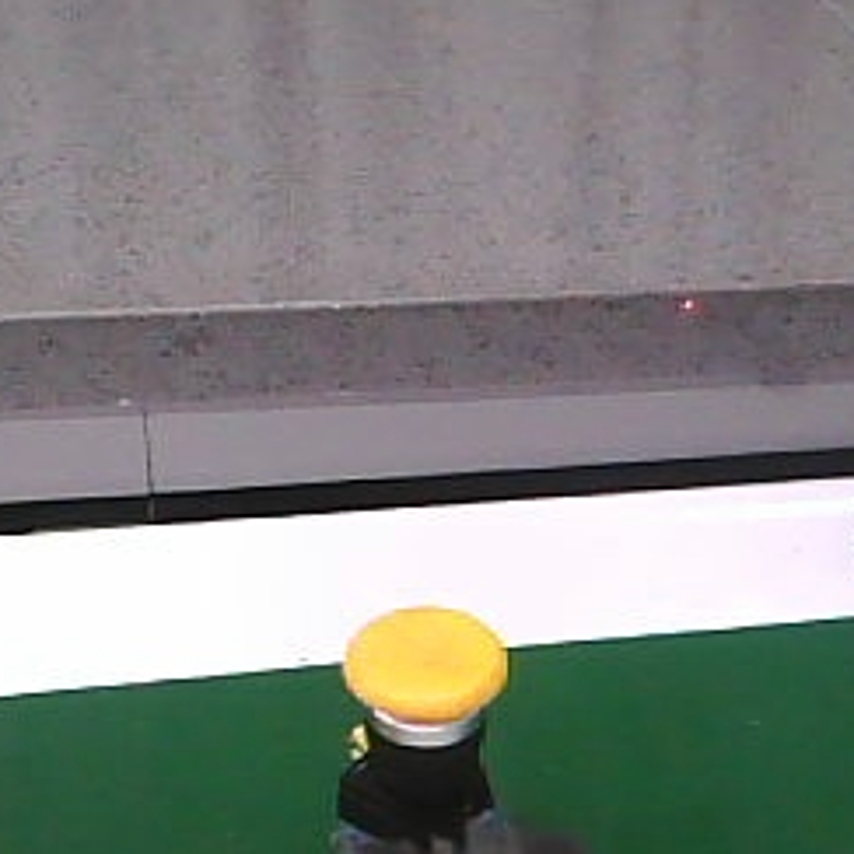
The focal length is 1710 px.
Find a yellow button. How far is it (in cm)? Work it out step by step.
Location: (425, 663)
Edges: (344, 665), (505, 665)
Size in the image = 505 - 344 = 161 px
Physical size: about 3.5 cm
Depth = focal length * physical size / size in the image = 1710 * 3.5 / 161 = 37.2 cm
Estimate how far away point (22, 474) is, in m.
0.665
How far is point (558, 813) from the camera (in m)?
0.454
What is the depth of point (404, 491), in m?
0.695
